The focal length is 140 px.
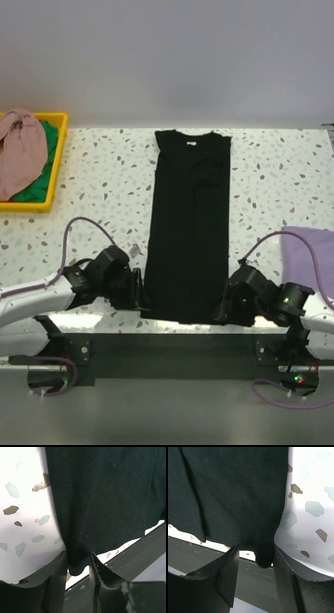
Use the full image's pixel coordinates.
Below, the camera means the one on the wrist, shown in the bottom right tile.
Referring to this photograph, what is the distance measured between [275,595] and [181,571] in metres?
0.26

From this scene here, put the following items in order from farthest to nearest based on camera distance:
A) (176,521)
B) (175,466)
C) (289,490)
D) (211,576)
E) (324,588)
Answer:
(176,521)
(175,466)
(289,490)
(211,576)
(324,588)

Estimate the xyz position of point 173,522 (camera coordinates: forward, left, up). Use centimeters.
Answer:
(22.4, 12.5, 1.1)

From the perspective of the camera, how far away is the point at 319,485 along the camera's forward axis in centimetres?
9.4

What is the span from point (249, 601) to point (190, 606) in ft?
0.73

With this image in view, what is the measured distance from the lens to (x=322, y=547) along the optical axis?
119 mm

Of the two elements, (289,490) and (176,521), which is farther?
(176,521)

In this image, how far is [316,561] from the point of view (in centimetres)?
13.1

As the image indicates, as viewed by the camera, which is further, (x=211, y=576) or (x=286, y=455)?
(x=286, y=455)

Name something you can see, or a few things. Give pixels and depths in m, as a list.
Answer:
- shirt (230, 488): 0.130 m

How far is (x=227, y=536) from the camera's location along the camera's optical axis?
0.566ft

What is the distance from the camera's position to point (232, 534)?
0.17m

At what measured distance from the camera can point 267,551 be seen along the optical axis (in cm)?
14.7

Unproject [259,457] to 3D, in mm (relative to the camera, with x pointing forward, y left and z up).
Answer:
(101, -6, 54)

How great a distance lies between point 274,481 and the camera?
10.5 centimetres

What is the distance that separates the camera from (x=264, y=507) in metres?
0.12

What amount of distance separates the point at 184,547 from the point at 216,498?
0.16m

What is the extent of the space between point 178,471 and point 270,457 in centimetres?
10.8
